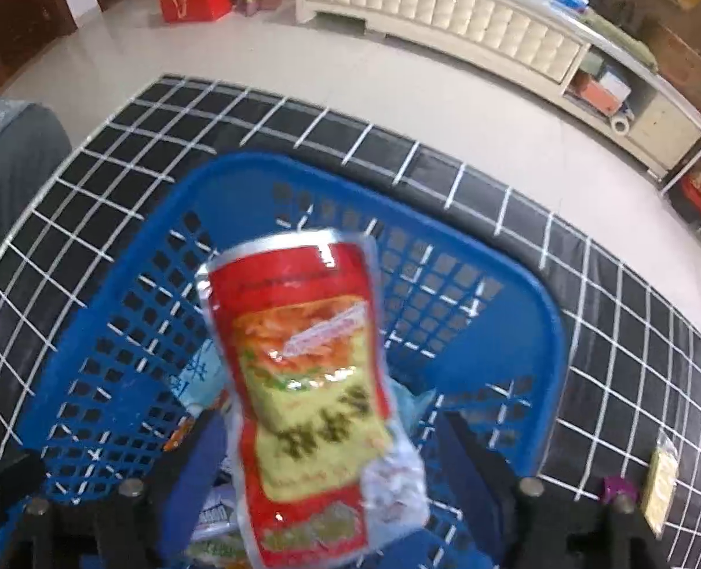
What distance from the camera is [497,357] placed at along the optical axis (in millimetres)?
147

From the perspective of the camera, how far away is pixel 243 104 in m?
0.347

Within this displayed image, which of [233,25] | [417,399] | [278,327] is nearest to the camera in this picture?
[278,327]

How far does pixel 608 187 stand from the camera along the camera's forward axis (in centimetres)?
100.4

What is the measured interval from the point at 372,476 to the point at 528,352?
0.079 meters

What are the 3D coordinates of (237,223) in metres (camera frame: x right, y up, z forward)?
(-0.057, 0.032, 0.174)

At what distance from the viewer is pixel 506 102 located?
1.114 meters

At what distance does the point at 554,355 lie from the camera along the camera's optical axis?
11.6cm

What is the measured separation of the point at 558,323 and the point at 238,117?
0.351 m

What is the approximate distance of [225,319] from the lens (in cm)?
13.8

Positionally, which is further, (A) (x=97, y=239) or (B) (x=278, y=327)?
(A) (x=97, y=239)

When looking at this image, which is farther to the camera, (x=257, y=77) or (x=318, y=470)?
(x=257, y=77)

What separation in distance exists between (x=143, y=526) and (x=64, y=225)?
34.7 cm

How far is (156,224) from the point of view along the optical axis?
0.130 metres

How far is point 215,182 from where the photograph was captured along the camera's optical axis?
0.489 feet

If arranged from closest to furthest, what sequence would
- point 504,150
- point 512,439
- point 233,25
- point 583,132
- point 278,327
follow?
1. point 512,439
2. point 278,327
3. point 504,150
4. point 583,132
5. point 233,25

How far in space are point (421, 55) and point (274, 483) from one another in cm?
151.1

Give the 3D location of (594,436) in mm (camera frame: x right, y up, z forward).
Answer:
(209, -120, 226)

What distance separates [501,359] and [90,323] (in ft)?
0.566

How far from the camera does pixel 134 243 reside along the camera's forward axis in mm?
124

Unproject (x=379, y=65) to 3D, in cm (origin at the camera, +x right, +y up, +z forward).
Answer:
(11.5, 81.4, 113.2)

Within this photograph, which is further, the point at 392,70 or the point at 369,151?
the point at 392,70

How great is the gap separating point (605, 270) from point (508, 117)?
3.327 feet
